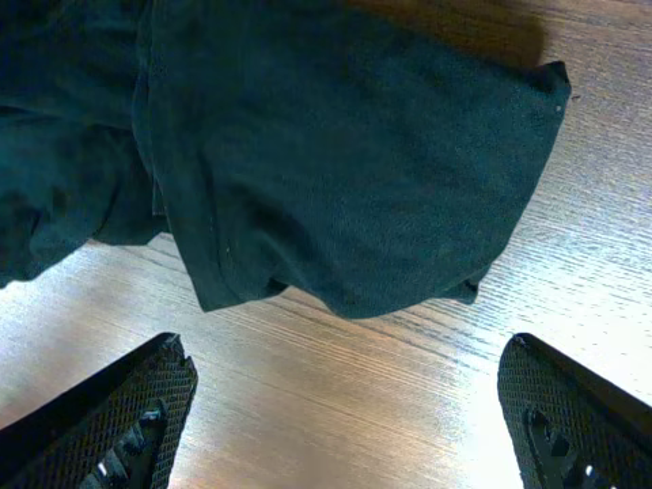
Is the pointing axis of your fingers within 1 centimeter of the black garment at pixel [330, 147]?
no

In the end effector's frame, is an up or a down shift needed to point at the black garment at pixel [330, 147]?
up

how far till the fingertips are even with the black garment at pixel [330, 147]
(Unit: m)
0.102 meters

